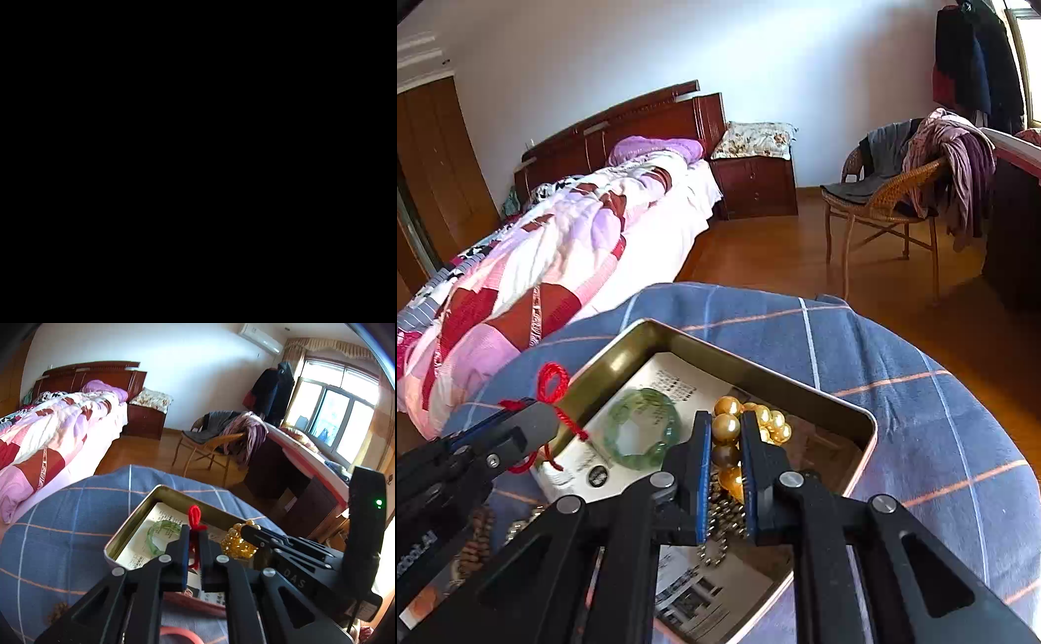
distance camera to the gold beads at (x=237, y=541) ... 183mm
depth of the surface at (x=75, y=547) ... 150mm
the surface at (x=202, y=511) depth ... 253mm
the surface at (x=162, y=529) or the surface at (x=176, y=378) farther away ... the surface at (x=176, y=378)
the open metal tin at (x=157, y=493) distance to camera ... 250mm
closer to camera (the surface at (x=155, y=509) vs the surface at (x=102, y=415)) ... the surface at (x=155, y=509)
the surface at (x=128, y=379) distance from viewpoint ... 1431mm
point-to-point distance the gold beads at (x=237, y=541)–the surface at (x=75, y=547) ... 222mm
